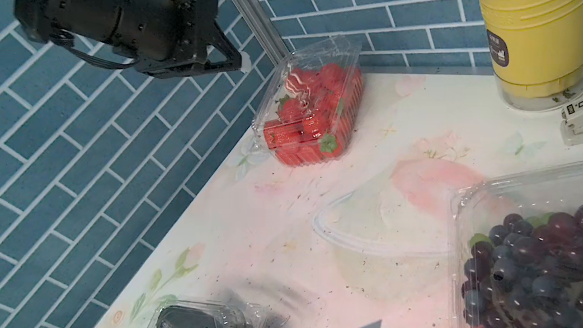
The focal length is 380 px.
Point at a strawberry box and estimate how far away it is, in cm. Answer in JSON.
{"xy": [305, 121], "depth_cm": 54.3}
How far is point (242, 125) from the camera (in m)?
0.825
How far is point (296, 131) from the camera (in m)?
0.545
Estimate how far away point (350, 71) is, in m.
0.586
